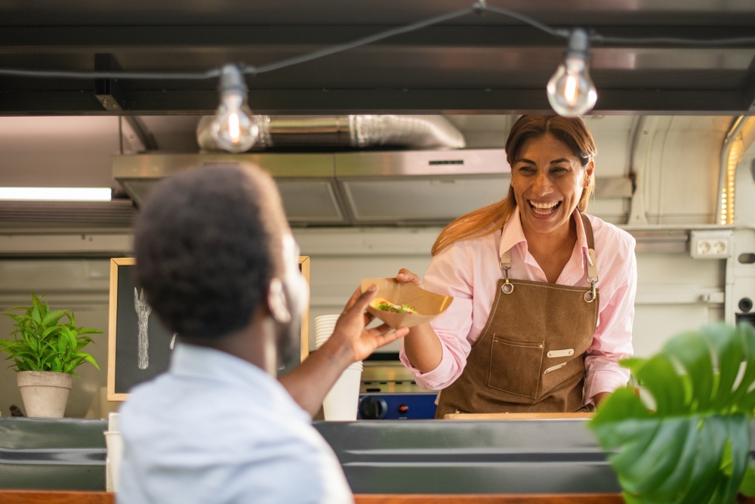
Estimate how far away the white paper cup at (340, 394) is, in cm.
193.2
